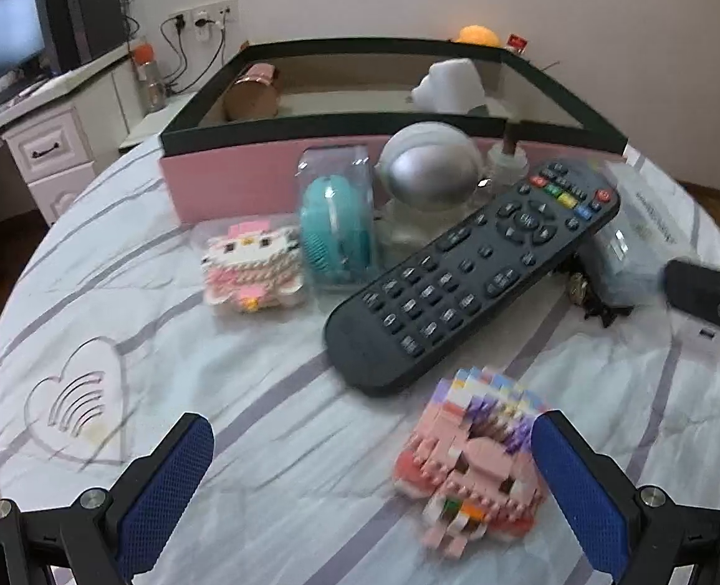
Comparing the surface at (x=126, y=128) and the surface at (x=53, y=438), the more distant object is the surface at (x=126, y=128).
The camera is separated from the surface at (x=526, y=475) by 9.7 cm.
The distance from the camera to the surface at (x=556, y=302) is 17.0 cm.
From the lens, the surface at (x=542, y=67) is about 125.3 cm away.
The surface at (x=499, y=345) lies at roughly 15.4 cm from the camera.
The distance from the camera to the surface at (x=649, y=213) is 15.5 cm.
